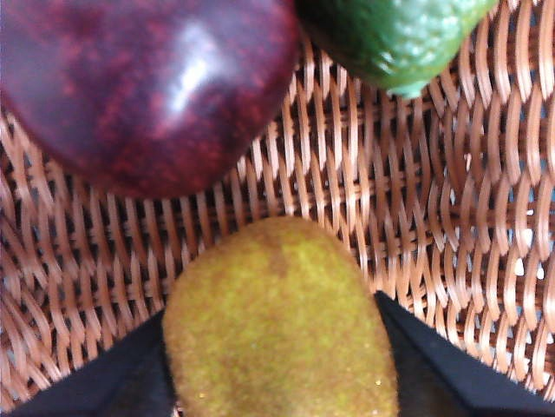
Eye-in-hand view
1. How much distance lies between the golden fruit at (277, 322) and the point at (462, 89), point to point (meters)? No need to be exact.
0.09
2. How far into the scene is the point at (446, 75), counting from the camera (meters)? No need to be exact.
0.12
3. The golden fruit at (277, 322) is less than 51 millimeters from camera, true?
nope
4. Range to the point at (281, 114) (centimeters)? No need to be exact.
12
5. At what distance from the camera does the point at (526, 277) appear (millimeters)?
109
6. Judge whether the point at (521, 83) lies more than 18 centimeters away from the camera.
nope
